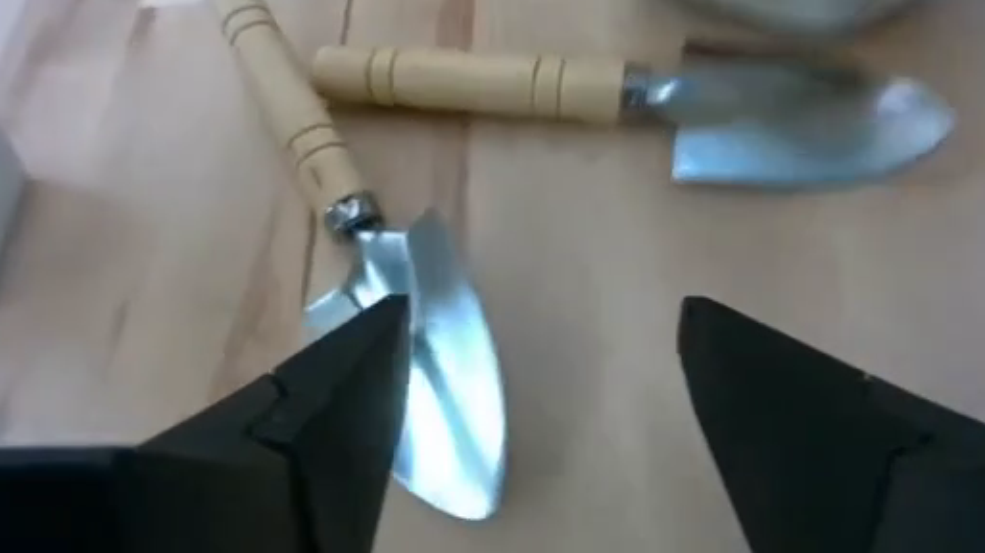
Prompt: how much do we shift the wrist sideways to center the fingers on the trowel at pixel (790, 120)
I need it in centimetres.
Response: 7.0 right

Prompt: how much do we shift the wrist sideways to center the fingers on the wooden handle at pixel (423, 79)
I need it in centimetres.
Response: 3.1 left

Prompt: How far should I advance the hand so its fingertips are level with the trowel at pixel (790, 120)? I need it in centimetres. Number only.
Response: 6.8

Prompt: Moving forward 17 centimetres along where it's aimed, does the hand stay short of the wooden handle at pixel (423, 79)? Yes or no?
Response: No.

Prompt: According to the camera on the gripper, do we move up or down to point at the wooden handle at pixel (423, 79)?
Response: up

